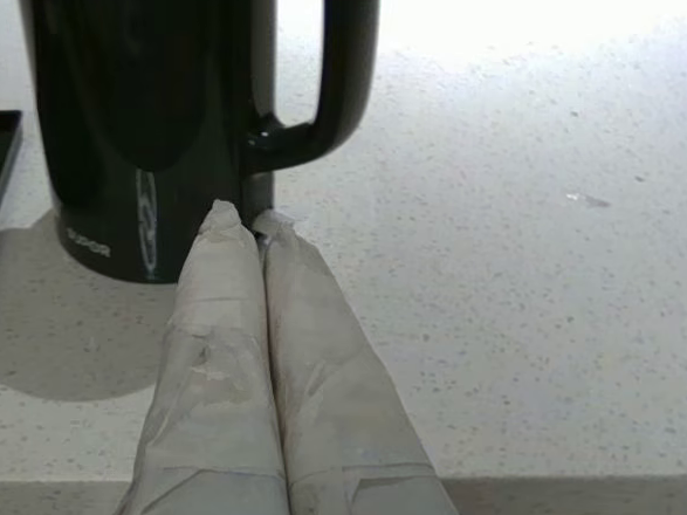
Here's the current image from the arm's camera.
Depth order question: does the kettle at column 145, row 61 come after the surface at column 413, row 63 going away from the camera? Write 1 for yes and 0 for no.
0
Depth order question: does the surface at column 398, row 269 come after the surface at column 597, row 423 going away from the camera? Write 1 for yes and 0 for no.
1
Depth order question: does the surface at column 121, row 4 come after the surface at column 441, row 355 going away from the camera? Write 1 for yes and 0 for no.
0
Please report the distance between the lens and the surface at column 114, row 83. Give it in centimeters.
around 34.3 centimeters
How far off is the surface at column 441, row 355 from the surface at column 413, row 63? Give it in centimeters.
around 31.8 centimeters
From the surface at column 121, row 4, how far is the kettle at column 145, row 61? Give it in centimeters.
around 2.8 centimeters
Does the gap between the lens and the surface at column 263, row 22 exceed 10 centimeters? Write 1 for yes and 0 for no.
1
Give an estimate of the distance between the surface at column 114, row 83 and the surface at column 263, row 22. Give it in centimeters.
around 7.6 centimeters
